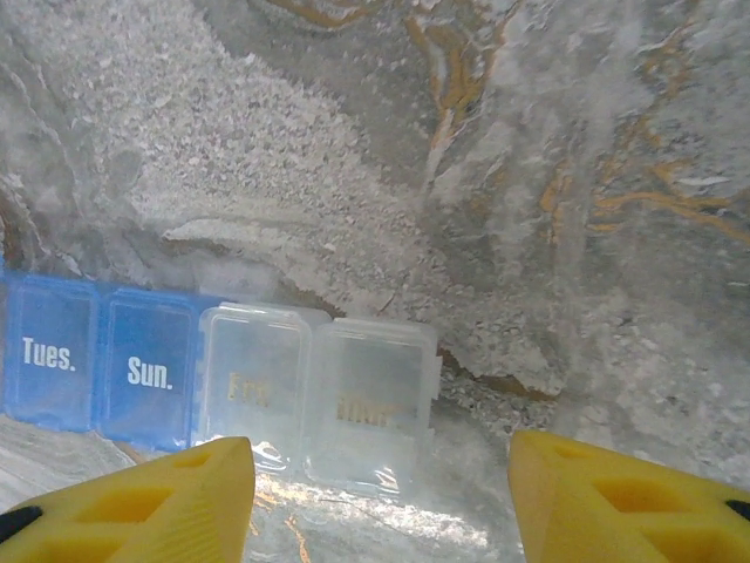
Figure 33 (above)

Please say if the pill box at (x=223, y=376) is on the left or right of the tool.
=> Left
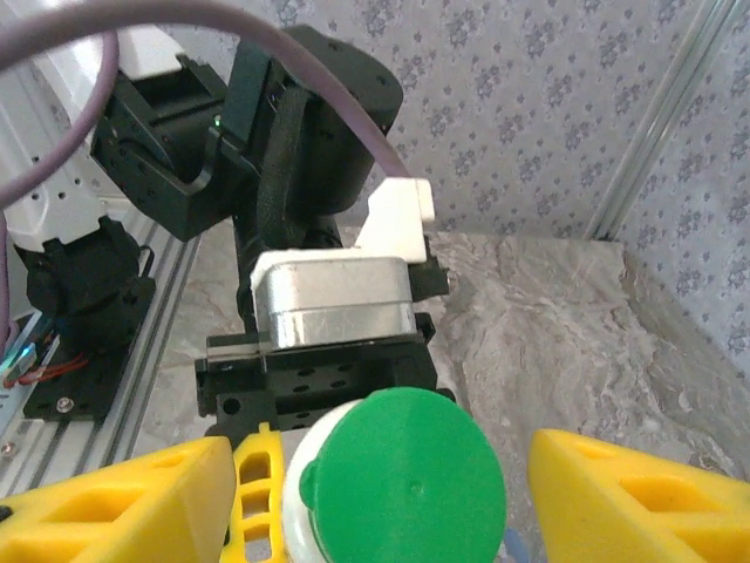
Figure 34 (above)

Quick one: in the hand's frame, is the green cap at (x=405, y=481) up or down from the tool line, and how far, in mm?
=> Down: 4 millimetres
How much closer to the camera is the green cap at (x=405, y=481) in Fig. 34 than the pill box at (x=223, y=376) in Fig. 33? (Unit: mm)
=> 22 millimetres
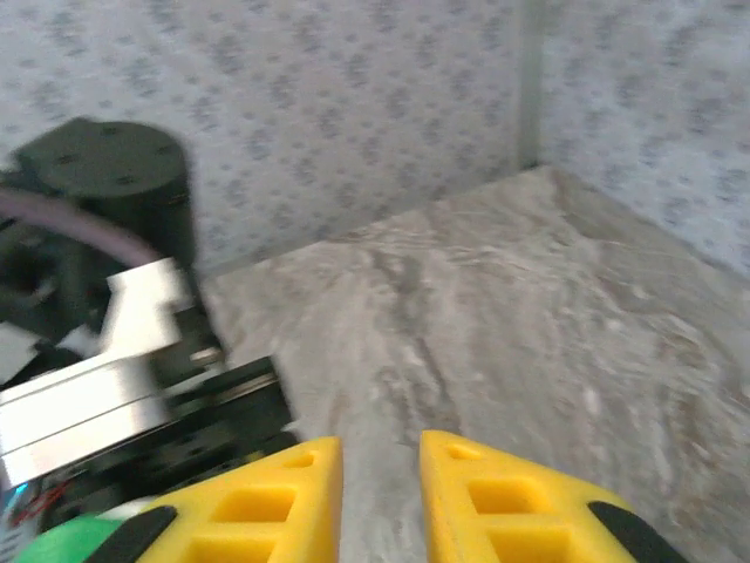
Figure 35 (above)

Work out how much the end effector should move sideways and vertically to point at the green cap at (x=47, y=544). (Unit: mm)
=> Left: 74 millimetres and down: 23 millimetres
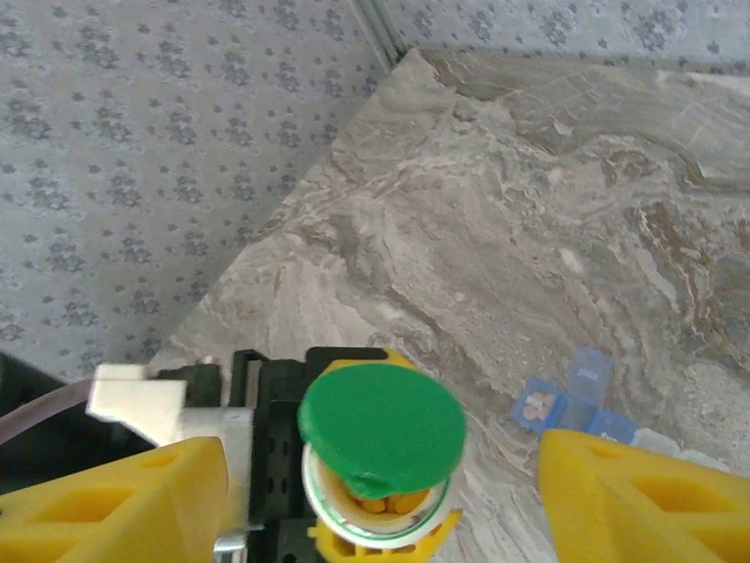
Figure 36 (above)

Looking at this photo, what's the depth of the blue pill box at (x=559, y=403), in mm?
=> 362 millimetres
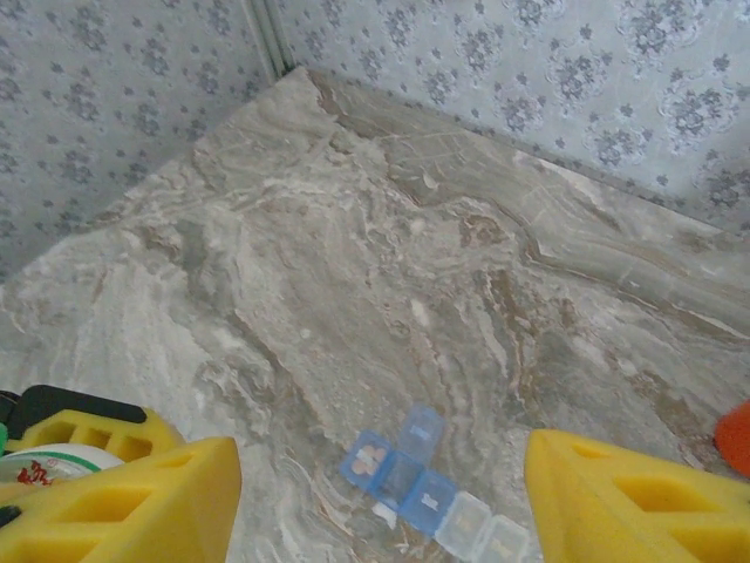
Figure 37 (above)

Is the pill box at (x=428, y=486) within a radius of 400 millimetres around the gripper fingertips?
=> Yes
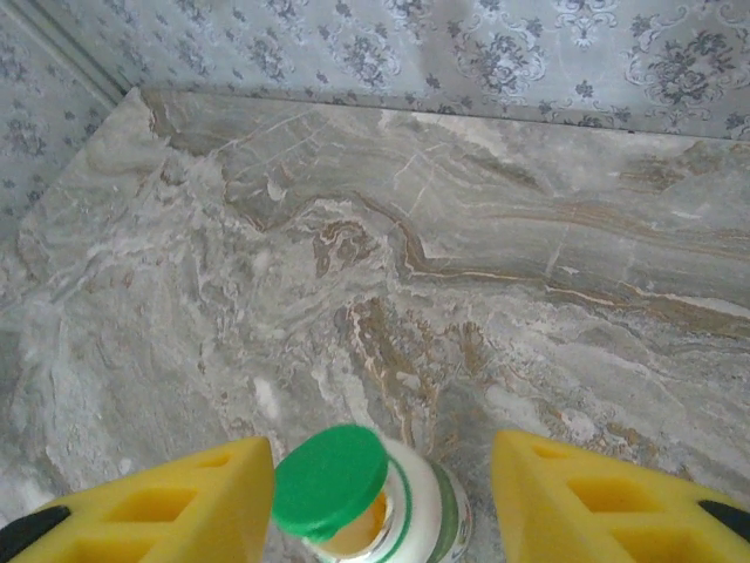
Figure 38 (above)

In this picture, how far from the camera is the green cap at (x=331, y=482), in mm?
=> 137 millimetres
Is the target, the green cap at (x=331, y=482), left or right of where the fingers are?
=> Left
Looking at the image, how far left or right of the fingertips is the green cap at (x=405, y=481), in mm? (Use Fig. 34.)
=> Right: 5 millimetres
